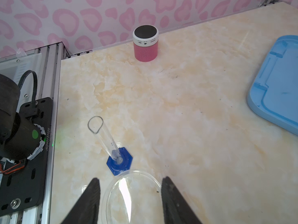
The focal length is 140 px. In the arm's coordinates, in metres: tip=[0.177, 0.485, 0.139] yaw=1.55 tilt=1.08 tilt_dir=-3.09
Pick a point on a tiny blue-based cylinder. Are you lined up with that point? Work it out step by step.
Tiny blue-based cylinder: pixel (118, 161)
Where the gripper would land, going straight down: (139, 197)
Offset right in the image ≈ -0.030 m
Offset up in the image ≈ 0.046 m
Image right, in the arm's axes = (cos(yaw), sin(yaw)) = (cos(1.55), sin(1.55)) = (0.021, 1.000)
Image up, in the arm's axes = (-sin(yaw), cos(yaw)) = (-1.000, 0.021)
Move = offset right × image right + offset up × image up = -0.030 × (0.021, 1.000) + 0.046 × (-1.000, 0.021) = (-0.047, -0.029) m
New position = tip + move = (0.177, 0.485) + (-0.047, -0.029) = (0.130, 0.456) m
Distance to move = √((-0.047)² + (-0.029)²) = 0.055 m
Lined up (within 0.02 m)? 0.055 ≥ 0.02, so no
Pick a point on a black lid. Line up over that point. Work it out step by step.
Black lid: pixel (146, 32)
Where the gripper would land, going straight down: (139, 197)
Offset right in the image ≈ 0.035 m
Offset up in the image ≈ 0.305 m
Image right, in the arm's axes = (cos(yaw), sin(yaw)) = (cos(1.55), sin(1.55)) = (0.021, 1.000)
Image up, in the arm's axes = (-sin(yaw), cos(yaw)) = (-1.000, 0.021)
Move = offset right × image right + offset up × image up = 0.035 × (0.021, 1.000) + 0.305 × (-1.000, 0.021) = (-0.304, 0.041) m
New position = tip + move = (0.177, 0.485) + (-0.304, 0.041) = (-0.127, 0.526) m
Distance to move = √((-0.304)² + 0.041²) = 0.307 m
Already lined up (within 0.02 m)? 0.307 ≥ 0.02, so no
